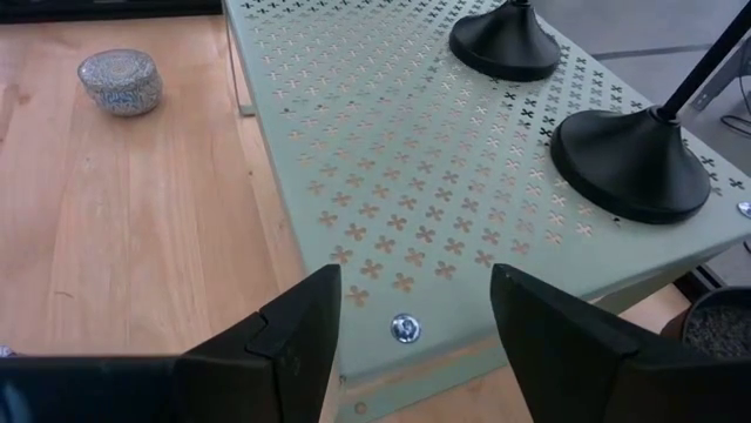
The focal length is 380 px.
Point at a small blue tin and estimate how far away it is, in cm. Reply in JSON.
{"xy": [119, 74], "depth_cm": 33.7}
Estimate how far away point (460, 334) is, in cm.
11.5
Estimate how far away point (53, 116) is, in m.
0.345
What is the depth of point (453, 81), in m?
0.205
